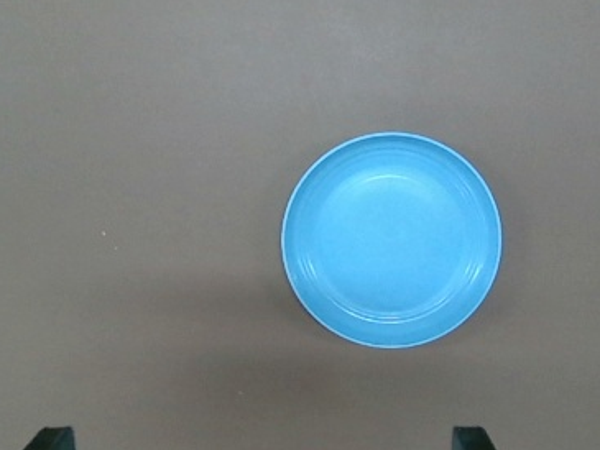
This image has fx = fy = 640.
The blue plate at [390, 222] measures 196 mm across.
